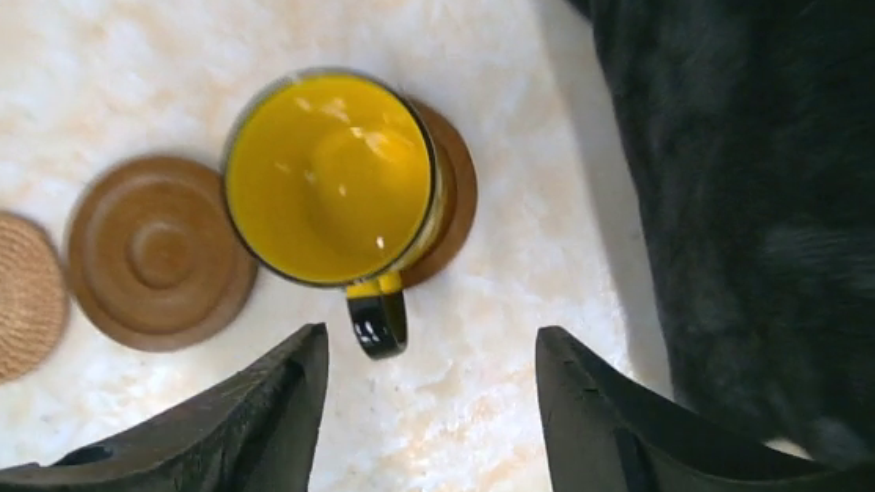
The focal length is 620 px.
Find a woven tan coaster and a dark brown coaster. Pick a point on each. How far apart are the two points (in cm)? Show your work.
Woven tan coaster: at (5, 296), depth ≈ 35.0 cm
Dark brown coaster: at (159, 268), depth ≈ 34.1 cm
Difference in the image plane ≈ 9.5 cm
Depth difference = 35.0 - 34.1 = 0.9 cm
Straight-line distance = √(difference in the image plane² + depth difference²) = √(9.5² + 0.9²) = 9.5 cm
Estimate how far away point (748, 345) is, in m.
0.21
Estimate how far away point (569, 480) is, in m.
0.11
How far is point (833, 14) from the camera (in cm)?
14.7
